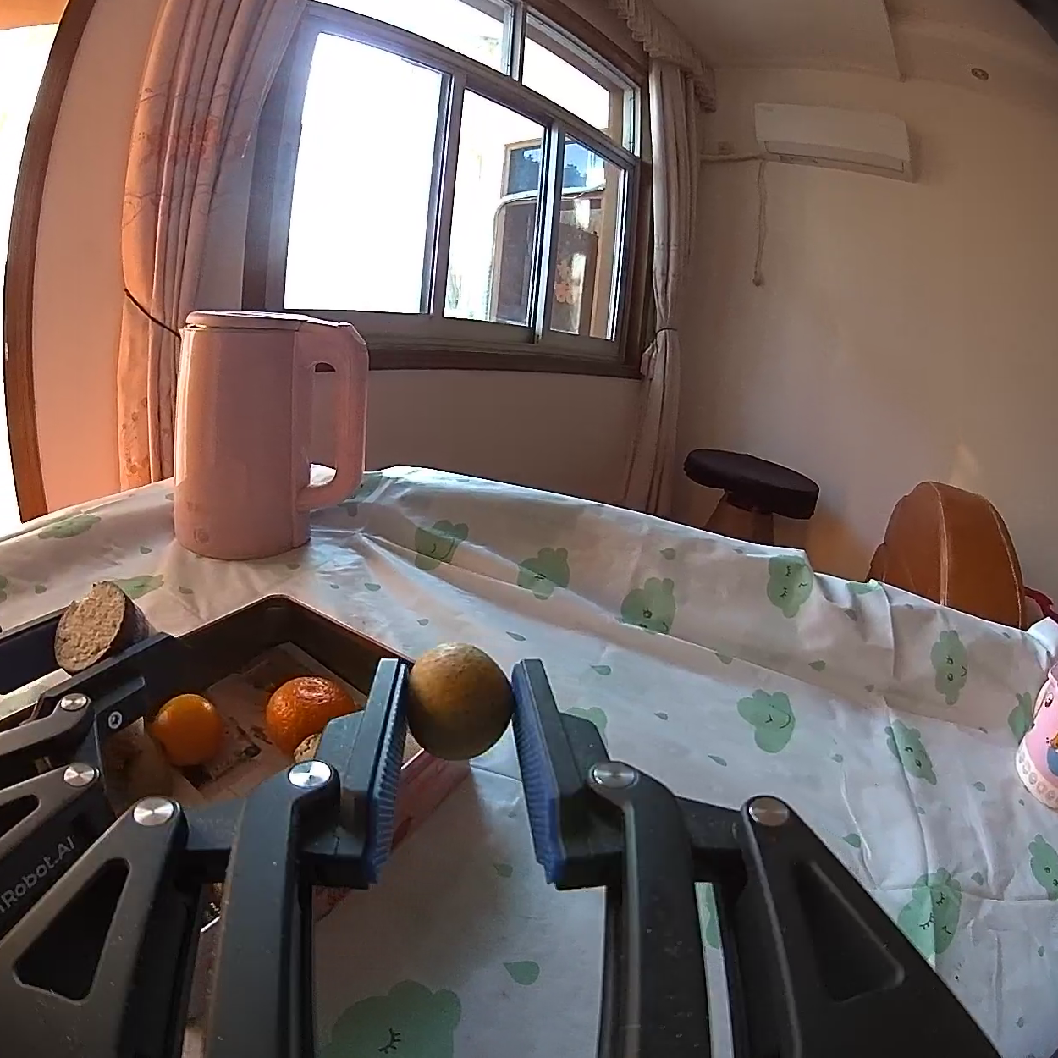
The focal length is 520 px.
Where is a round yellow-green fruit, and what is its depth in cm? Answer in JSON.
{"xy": [458, 699], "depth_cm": 10.6}
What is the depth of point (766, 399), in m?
2.049
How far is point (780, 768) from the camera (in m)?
0.242
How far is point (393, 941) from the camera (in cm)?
15.5
